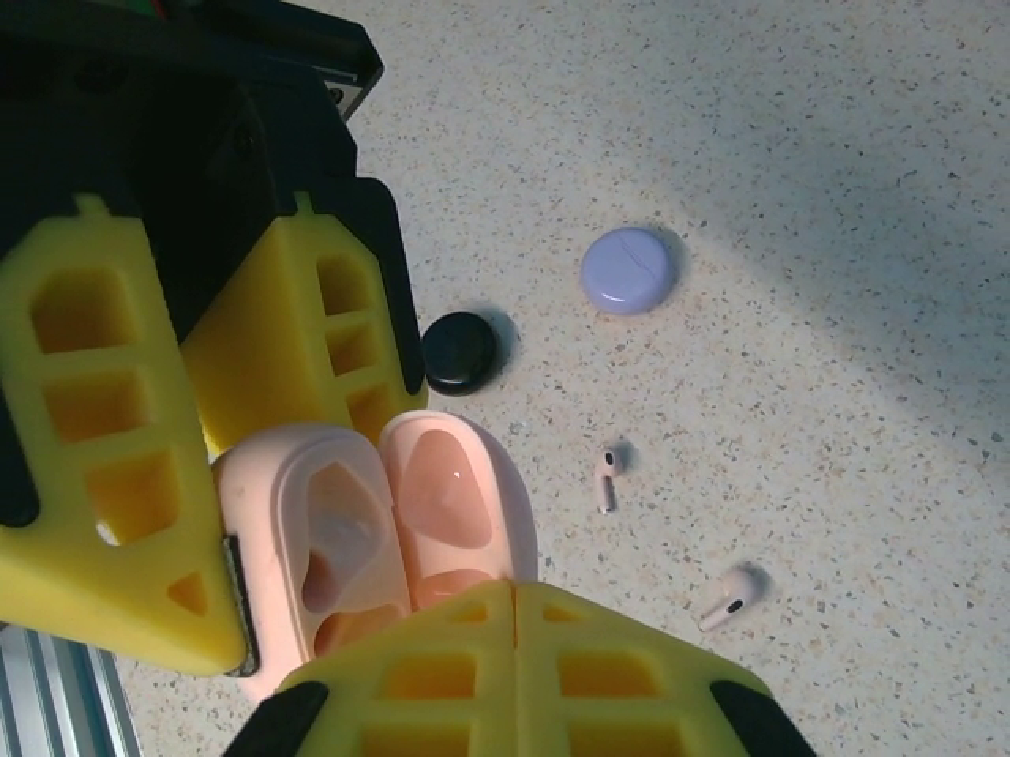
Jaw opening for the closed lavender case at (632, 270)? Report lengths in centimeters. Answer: 5.0 centimeters.
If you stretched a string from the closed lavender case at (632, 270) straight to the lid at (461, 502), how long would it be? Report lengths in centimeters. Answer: 25.4 centimeters.
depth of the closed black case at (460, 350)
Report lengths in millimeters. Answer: 341 millimeters.
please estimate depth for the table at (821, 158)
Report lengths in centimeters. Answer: 33.1 centimeters.
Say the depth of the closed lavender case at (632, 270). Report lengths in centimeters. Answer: 32.3 centimeters.
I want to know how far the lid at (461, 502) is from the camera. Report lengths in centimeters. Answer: 9.2 centimeters.
